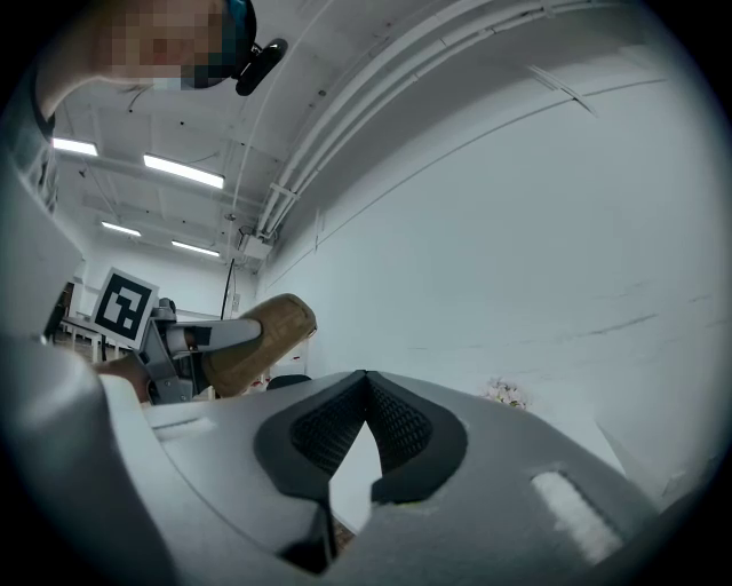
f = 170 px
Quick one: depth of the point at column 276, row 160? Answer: About 205.8 cm from the camera.
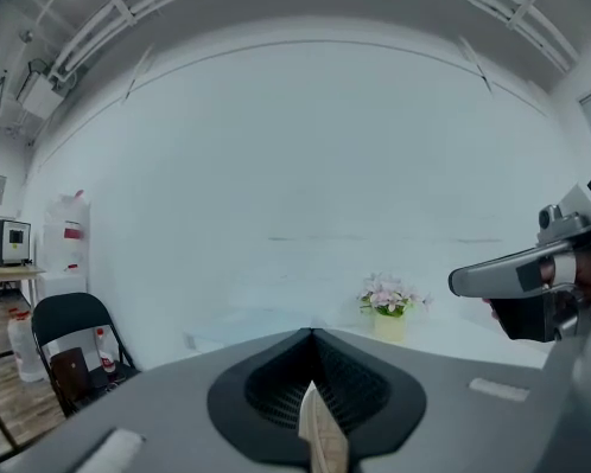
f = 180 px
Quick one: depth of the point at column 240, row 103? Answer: About 69.0 cm from the camera.
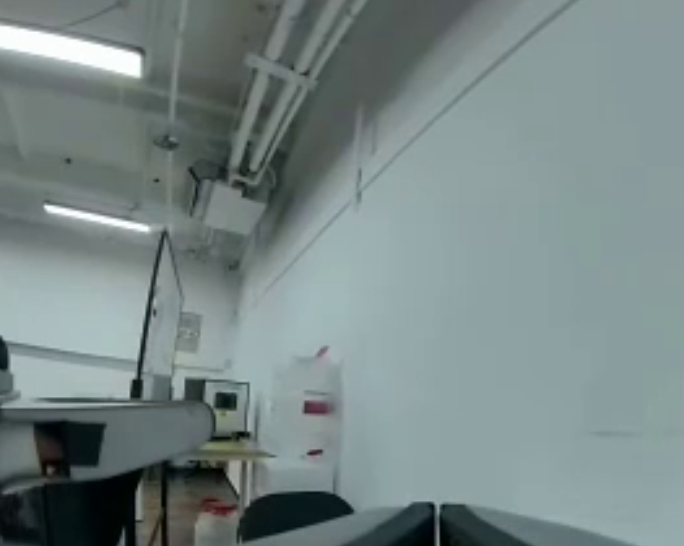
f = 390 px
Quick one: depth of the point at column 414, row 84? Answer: About 167.5 cm from the camera.
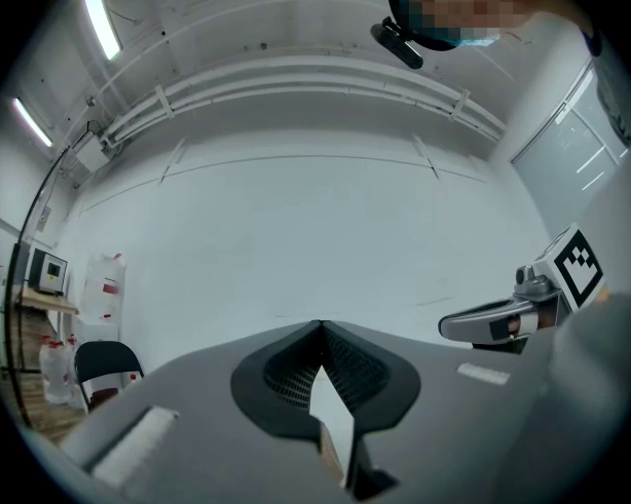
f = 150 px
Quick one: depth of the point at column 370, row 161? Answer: About 103.8 cm from the camera.
